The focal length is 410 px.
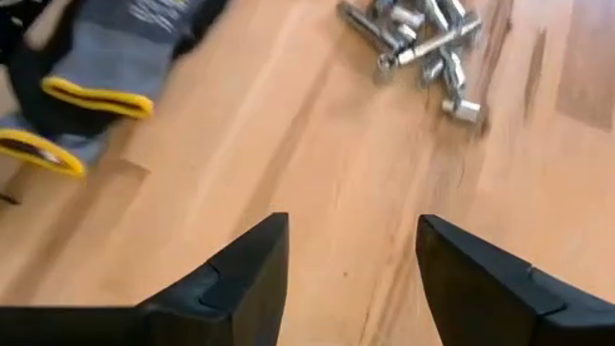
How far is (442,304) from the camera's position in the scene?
0.09m

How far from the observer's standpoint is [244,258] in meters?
0.08

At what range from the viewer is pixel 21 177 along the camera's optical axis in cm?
28.5

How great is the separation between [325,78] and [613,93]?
0.23 metres

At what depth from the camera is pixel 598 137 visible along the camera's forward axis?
308mm

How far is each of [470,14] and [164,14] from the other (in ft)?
0.80

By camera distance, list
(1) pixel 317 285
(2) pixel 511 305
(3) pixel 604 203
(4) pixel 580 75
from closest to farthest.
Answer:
(2) pixel 511 305 → (1) pixel 317 285 → (3) pixel 604 203 → (4) pixel 580 75

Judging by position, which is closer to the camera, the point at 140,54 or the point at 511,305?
the point at 511,305

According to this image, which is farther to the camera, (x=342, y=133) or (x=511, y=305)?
(x=342, y=133)

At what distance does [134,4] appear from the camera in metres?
0.31

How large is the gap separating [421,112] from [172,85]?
19.6 centimetres

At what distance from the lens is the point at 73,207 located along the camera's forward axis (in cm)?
27.7

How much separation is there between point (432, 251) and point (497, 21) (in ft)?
1.07

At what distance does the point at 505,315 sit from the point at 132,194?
26.6 cm

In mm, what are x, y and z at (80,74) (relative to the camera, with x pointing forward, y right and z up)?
(290, -164, 71)

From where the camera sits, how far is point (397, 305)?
259 millimetres

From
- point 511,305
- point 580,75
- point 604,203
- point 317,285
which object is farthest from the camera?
point 580,75

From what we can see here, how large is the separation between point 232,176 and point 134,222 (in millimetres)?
73

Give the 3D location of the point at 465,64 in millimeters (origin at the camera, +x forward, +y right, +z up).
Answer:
(330, 130, 89)

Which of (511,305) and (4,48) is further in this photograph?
(4,48)

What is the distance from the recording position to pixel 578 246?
0.904 feet

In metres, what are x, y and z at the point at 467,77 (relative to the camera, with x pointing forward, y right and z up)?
(0.326, 0.130, 0.078)

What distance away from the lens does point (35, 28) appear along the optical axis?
12.59 inches
